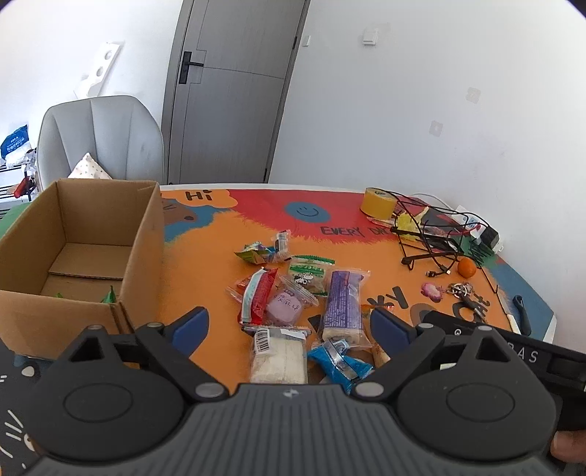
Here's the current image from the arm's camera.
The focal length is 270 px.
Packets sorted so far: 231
1. Which is closer to where the photo was taken from, the point at (339,170) or the cardboard box at (79,256)?
the cardboard box at (79,256)
2. Along the optical axis, what's the offset from the point at (163,159) to the point at (104,68)? No need to be exact.
27 cm
3. How far would I have to move to get from the point at (217,78) to the point at (299,141) in a straight line? No need to be exact.
72 cm
4. What is the distance between the cardboard box at (79,256) and the point at (330,374), measured point to point? No need to be exact.
33 cm
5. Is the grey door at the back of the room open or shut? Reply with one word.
Shut
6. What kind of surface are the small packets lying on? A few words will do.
A colourful, orange patterned tabletop
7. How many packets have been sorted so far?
So far, 231 packets have been sorted.
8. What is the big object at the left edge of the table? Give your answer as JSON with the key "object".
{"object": "cardboard box"}
